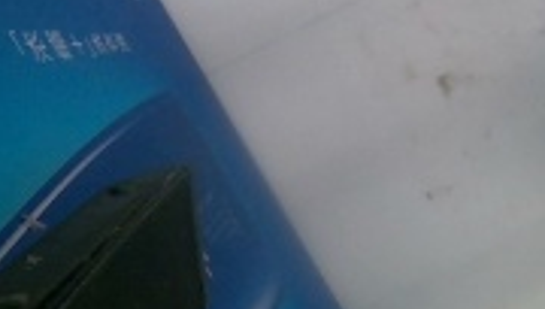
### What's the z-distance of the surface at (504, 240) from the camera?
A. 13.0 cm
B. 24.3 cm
B.

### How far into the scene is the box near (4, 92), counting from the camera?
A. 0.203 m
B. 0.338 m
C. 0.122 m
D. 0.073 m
C.

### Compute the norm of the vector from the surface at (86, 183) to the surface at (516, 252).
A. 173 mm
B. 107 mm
A.

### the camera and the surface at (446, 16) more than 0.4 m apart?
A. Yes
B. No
B.

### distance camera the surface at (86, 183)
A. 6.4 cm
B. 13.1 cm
B.

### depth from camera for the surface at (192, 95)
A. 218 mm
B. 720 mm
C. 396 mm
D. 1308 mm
A.

